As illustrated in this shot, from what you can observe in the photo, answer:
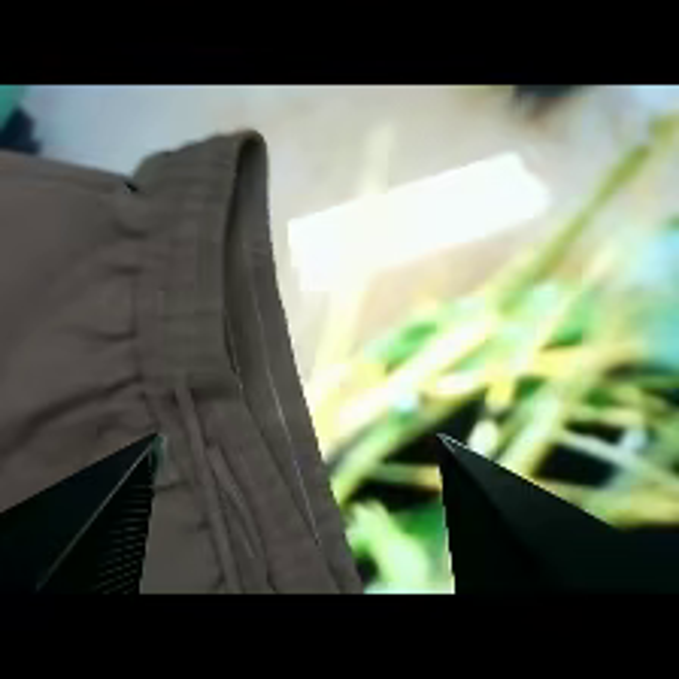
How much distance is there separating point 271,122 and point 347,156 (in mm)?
56

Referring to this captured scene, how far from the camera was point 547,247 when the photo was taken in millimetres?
410

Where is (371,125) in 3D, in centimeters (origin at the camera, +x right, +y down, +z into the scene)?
(4.9, -16.0, 44.3)

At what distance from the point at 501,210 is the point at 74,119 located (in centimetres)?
29.3

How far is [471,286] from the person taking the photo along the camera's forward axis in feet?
1.35

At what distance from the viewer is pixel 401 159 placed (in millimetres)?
436

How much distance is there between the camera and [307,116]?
45.1 cm

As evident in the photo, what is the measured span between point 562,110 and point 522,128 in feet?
0.08

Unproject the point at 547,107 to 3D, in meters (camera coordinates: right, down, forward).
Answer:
(0.154, -0.165, 0.426)

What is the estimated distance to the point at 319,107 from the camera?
450 mm

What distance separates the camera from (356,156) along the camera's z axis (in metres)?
0.44

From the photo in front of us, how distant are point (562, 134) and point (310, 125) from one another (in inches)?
6.09

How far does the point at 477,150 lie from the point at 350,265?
10.5 cm

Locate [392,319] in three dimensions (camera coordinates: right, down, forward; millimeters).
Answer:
(59, -34, 418)

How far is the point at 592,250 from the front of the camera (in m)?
0.41

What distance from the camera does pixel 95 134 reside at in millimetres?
474

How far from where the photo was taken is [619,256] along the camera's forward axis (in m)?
0.40

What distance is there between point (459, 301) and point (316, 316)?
0.281ft
